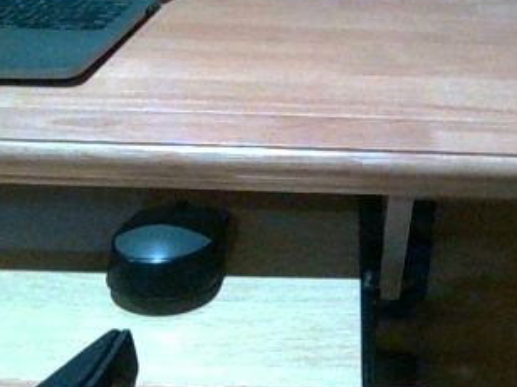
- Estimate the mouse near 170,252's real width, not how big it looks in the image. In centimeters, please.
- 5.9 centimeters
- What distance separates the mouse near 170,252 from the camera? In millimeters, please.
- 337 millimeters
